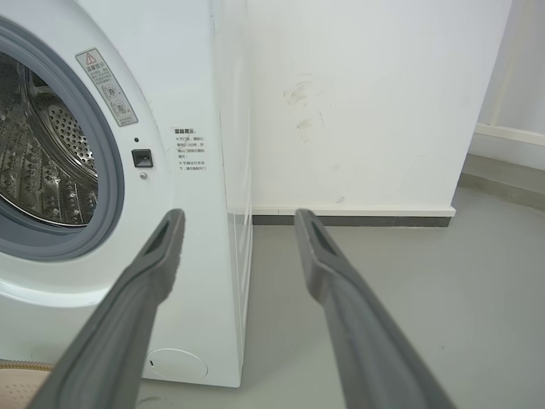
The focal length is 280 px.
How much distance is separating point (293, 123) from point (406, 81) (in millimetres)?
325

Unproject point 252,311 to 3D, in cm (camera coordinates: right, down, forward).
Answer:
(-5.2, 27.1, 71.7)

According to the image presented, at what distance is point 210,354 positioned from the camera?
472 mm

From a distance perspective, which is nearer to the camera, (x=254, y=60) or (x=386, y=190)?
(x=254, y=60)

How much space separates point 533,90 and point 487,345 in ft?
3.743

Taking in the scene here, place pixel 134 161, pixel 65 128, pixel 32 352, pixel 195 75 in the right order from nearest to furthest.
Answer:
pixel 195 75 → pixel 134 161 → pixel 32 352 → pixel 65 128

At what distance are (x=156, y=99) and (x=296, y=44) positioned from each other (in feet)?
2.037

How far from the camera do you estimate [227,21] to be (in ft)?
1.037

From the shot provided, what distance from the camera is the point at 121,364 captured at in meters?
0.059

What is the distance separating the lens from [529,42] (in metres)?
1.160

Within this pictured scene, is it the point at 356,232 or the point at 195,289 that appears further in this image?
the point at 356,232

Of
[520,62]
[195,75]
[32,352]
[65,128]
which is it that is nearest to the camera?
[195,75]

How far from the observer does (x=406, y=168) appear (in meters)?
0.932

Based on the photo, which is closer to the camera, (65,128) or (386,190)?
(65,128)

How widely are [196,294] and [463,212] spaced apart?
3.600ft

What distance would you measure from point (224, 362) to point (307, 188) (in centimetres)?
62.0

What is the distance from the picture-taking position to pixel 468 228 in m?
1.026

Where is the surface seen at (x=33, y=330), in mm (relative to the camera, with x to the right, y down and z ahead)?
(-436, 233, 453)

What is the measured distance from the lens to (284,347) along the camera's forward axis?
0.634 meters

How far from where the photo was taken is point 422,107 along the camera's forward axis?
2.779 ft

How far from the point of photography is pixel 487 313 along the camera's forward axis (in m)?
0.720

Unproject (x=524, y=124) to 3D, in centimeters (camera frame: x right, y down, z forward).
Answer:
(107.8, -34.2, 129.3)

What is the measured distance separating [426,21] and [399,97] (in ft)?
0.619
